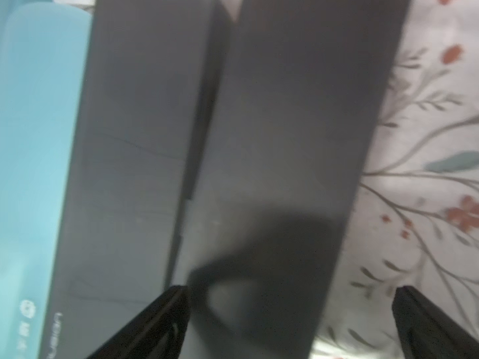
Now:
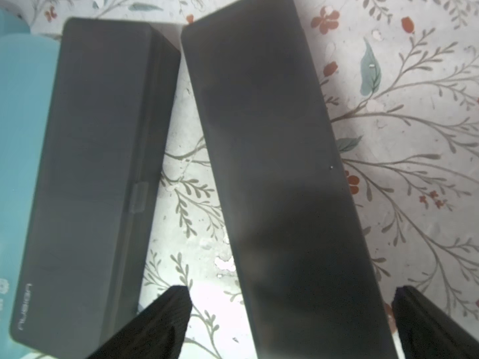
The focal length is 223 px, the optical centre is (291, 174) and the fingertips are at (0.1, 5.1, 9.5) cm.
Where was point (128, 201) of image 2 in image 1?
[180, 222]
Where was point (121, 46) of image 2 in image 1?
[171, 17]
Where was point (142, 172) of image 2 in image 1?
[192, 185]
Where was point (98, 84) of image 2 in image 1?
[142, 68]
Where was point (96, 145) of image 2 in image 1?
[137, 148]
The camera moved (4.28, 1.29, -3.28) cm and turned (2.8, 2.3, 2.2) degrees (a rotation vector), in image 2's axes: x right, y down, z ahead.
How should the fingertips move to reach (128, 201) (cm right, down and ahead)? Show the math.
Match in image 1: (180, 222)
Lens distortion: small
Without the rotation = (180, 222) rotated by (-2.8, -2.3, -2.2) degrees = (169, 239)
Disparity in x = 169 - 128 = 41 px
Pixels from centre = 169 - 291 = -122 px
Depth = (focal length · move right - pixels from centre · move ahead) / disparity = (223 · 4.28 - (-122) · (-3.28)) / 41 = (954.44 - 400.16) / 41 = 554.28 / 41 = 13.5 cm
Right of the camera = (x - centre x) · depth / focal length = (128 - 291) · 13.5 / 223 = -9.9 cm
Down from the camera = (y - centre y) · depth / focal length = (201 - 174) · 13.5 / 223 = 1.6 cm
Offset = (right, down, depth) - fingertips = (-9.9, 1.6, 13.5) - (0.1, 5.1, 9.5) = (-10.0, -3.5, 4.0) cm
Between the fingers? no
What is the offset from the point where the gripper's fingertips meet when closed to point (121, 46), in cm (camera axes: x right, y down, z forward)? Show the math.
Match in image 1: (171, 17)
Lens distortion: small
Without the rotation = (171, 17) rotated by (-2.8, -2.3, -2.2) degrees = (158, 34)
Disparity in x = 158 - 121 = 37 px
Pixels from centre = 158 - 291 = -133 px
Depth = (focal length · move right - pixels from centre · move ahead) / disparity = (223 · 4.28 - (-133) · (-3.28)) / 37 = (954.44 - 436.24) / 37 = 518.2 / 37 = 14.0 cm
Right of the camera ≈ -10.7 cm
Down from the camera ≈ -7.5 cm
Offset = (right, down, depth) - fingertips = (-10.7, -7.5, 14.0) - (0.1, 5.1, 9.5) = (-10.8, -12.6, 4.5) cm
Between the fingers? no
